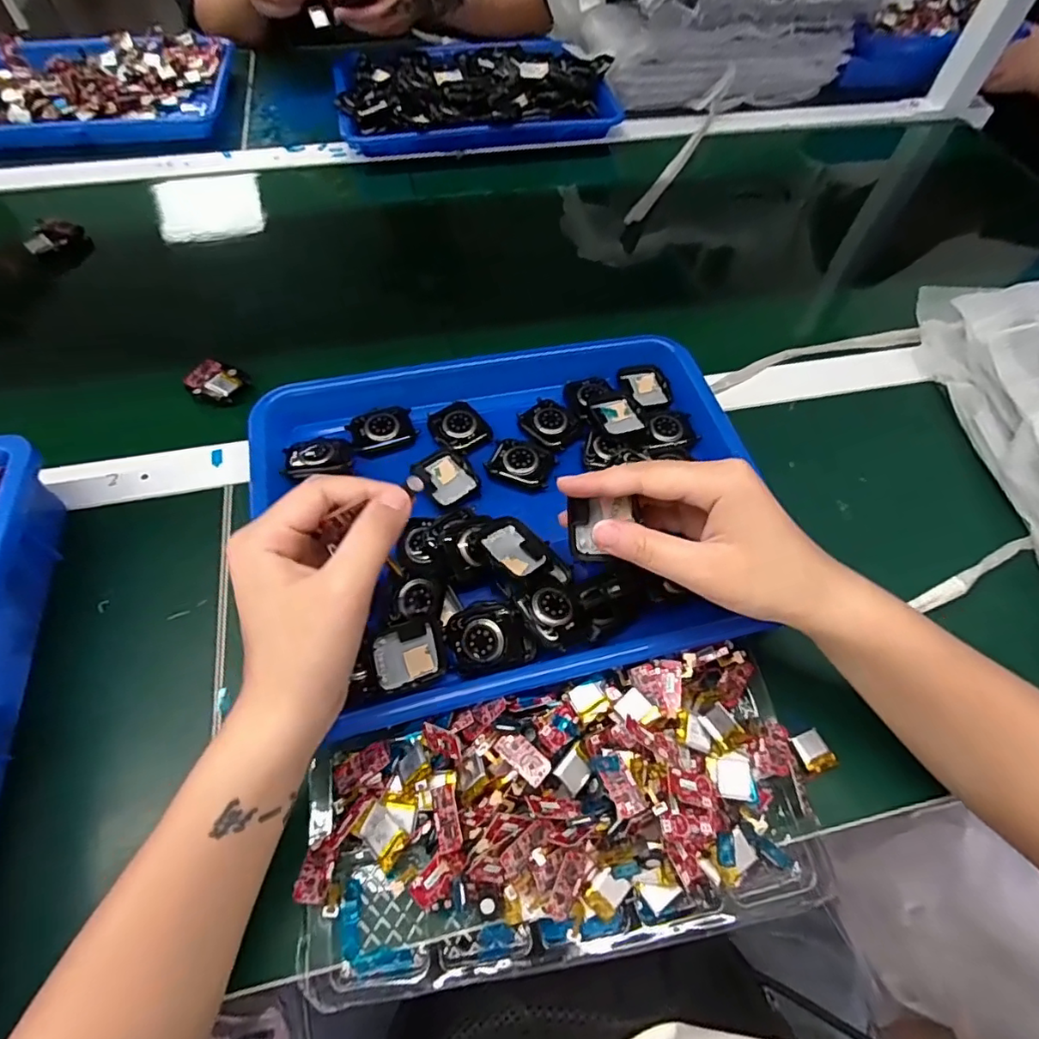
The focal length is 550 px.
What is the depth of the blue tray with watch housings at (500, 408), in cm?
37.5
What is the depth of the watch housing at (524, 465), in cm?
39.0
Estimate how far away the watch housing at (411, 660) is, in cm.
31.2
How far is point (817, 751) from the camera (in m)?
0.317
